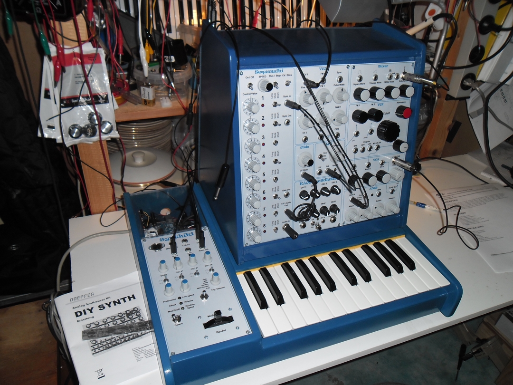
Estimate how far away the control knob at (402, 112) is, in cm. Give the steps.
Edges: (396, 109), (411, 114)
Real span ≈ 2.8 cm
Apparent span = √((411 − 396)² + (114 − 109)²) = 16 px
Focal length ≈ 400 px
Depth = focal length × real span ÷ apparent span = 400 × 2.8 ÷ 16 = 70.0 cm
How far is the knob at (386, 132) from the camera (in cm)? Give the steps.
Edges: (376, 131), (400, 131)
Real span ≈ 4.0 cm
Apparent span = 400 − 376 = 24 px
Depth = focal length × real span ÷ apparent span = 400 × 4.0 ÷ 24 = 66.7 cm
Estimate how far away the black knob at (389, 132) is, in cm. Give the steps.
Edges: (376, 130), (400, 130)
Real span ≈ 4.0 cm
Apparent span = 400 − 376 = 24 px
Depth = focal length × real span ÷ apparent span = 400 × 4.0 ÷ 24 = 66.7 cm
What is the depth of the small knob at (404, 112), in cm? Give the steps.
Edges: (396, 109), (411, 114)
Real span ≈ 2.8 cm
Apparent span = √((411 − 396)² + (114 − 109)²) = 16 px
Depth = focal length × real span ÷ apparent span = 400 × 2.8 ÷ 16 = 70.0 cm
